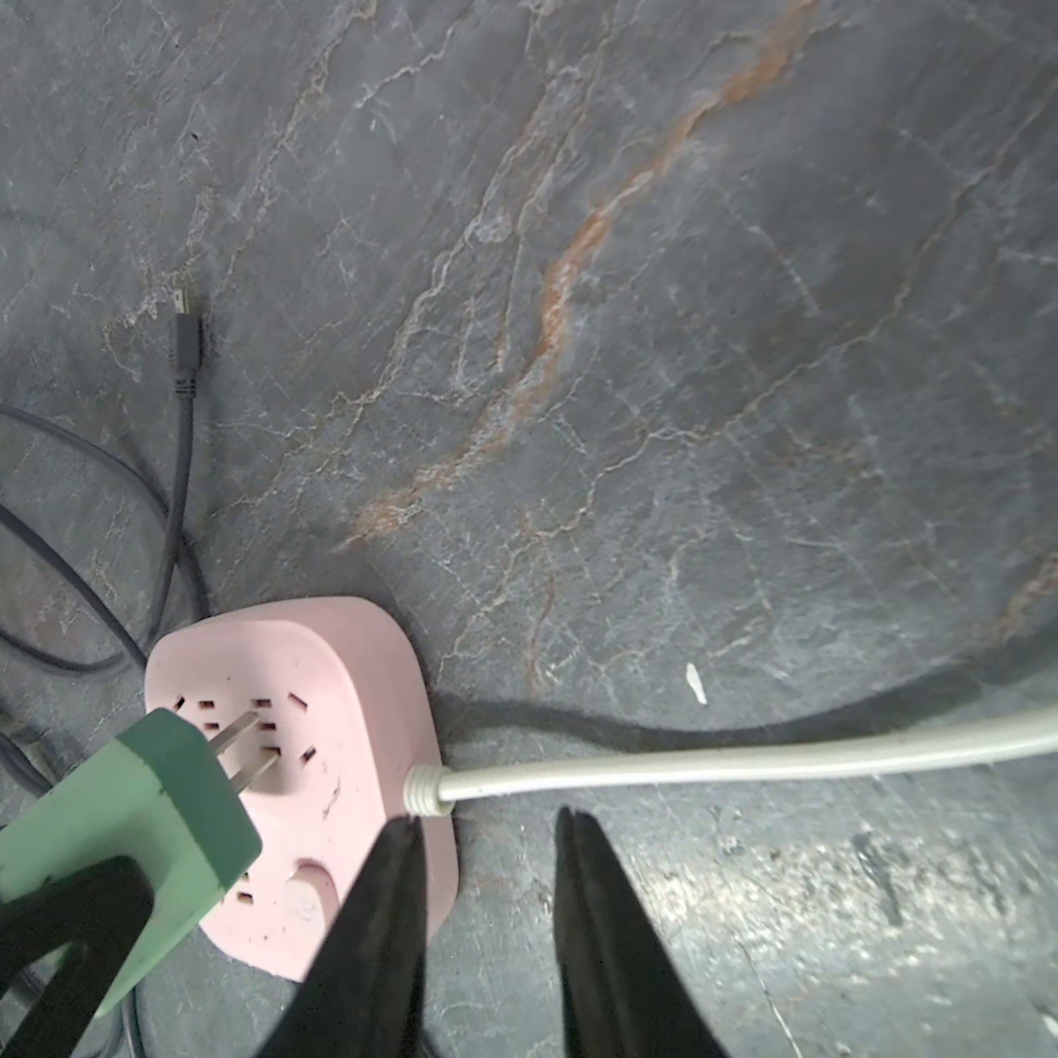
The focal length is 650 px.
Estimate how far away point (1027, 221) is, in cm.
11.2
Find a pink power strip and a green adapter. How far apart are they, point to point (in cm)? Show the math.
Pink power strip: at (298, 661), depth ~ 17.2 cm
Green adapter: at (149, 803), depth ~ 14.5 cm
Gap across the image ~ 3.4 cm
Depth gap = 17.2 - 14.5 = 2.7 cm
Straight-line distance = sqrt(gap across the image**2 + depth gap**2) = sqrt(3.4**2 + 2.7**2) = 4.3 cm
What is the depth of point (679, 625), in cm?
15.0
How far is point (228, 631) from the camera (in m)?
0.184
